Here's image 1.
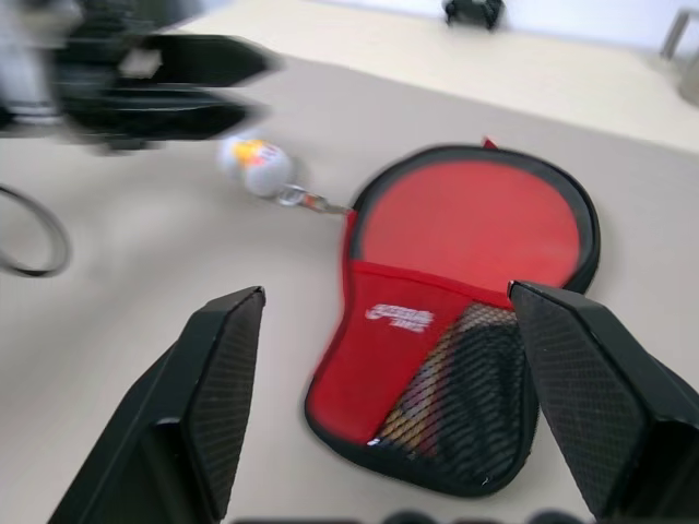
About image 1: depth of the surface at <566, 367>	8 cm
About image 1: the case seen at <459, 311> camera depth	26 cm
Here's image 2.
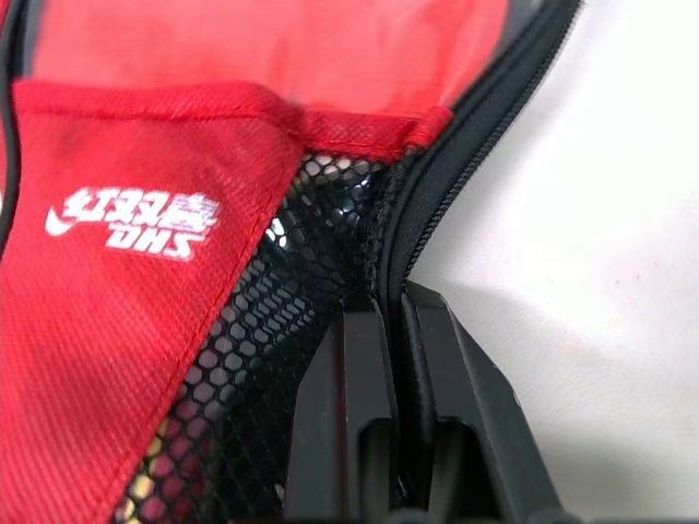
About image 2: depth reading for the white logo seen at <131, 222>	10 cm
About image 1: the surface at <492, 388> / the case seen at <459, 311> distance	5 cm
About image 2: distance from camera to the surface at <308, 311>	10 cm
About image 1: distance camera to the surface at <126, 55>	23 cm
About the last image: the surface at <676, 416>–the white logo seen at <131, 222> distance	13 cm
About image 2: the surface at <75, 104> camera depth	12 cm
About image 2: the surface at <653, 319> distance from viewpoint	10 cm
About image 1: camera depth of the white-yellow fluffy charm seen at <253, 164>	36 cm
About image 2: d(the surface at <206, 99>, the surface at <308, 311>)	6 cm
